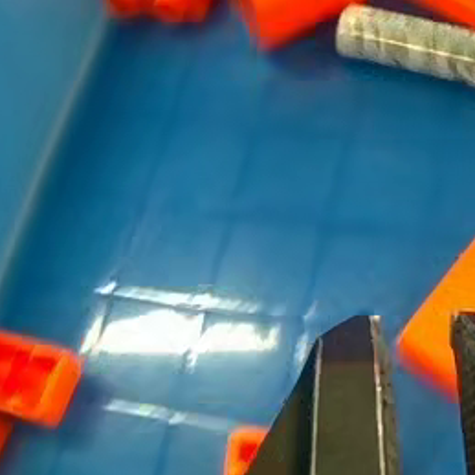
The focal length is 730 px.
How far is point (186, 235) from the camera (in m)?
0.202
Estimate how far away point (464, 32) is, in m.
0.198
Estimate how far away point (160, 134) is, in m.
0.217
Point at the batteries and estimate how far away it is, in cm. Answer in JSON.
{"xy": [424, 44], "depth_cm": 19.9}
